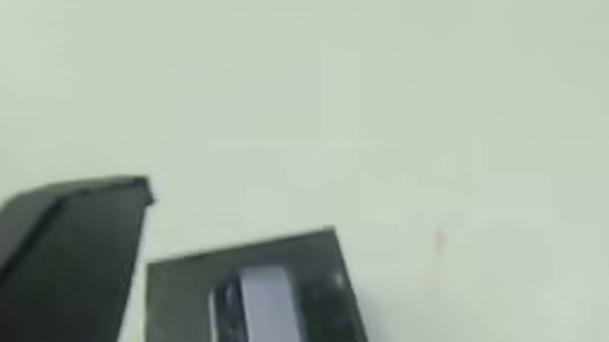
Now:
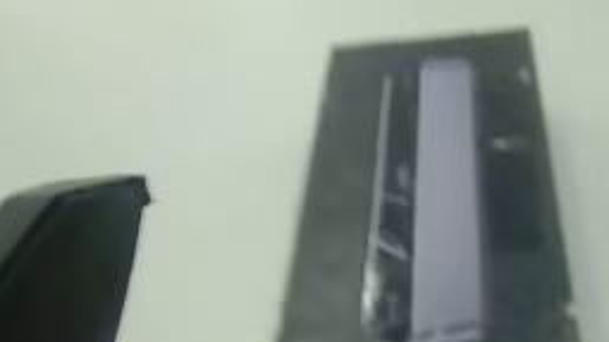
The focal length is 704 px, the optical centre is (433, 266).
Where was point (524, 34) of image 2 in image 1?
[330, 233]
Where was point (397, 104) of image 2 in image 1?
[223, 318]
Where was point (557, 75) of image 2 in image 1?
[361, 249]
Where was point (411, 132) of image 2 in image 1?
out of view
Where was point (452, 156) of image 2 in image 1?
out of view
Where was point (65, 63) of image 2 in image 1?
out of view
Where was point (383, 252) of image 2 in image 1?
out of view
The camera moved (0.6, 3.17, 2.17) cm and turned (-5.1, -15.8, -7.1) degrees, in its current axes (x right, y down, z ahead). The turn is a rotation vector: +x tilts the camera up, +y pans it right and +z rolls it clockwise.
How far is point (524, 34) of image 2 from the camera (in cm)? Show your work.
In image 1: (330, 233)
Lens distortion: small
Corrected for the turn = (330, 233) rotated by (5.1, 15.8, 7.1) degrees = (534, 169)
Parallax in y = 169 - 34 = 135 px
Pixels from centre = 169 - 266 = -97 px
Depth = (focal length * move down - pixels from centre * move ahead) / parallax = (704 * 3.17 - (-97) * 2.17) / 135 = (2231.68 - (-210.49)) / 135 = 2442.17 / 135 = 18.1 cm
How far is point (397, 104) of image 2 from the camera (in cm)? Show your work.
In image 1: (223, 318)
Lens distortion: small
Corrected for the turn = (223, 318) rotated by (5.1, 15.8, 7.1) degrees = (422, 241)
Parallax in y = 241 - 104 = 137 px
Pixels from centre = 241 - 266 = -25 px
Depth = (focal length * move down - pixels from centre * move ahead) / parallax = (704 * 3.17 - (-25) * 2.17) / 137 = (2231.68 - (-54.25)) / 137 = 2285.93 / 137 = 16.7 cm
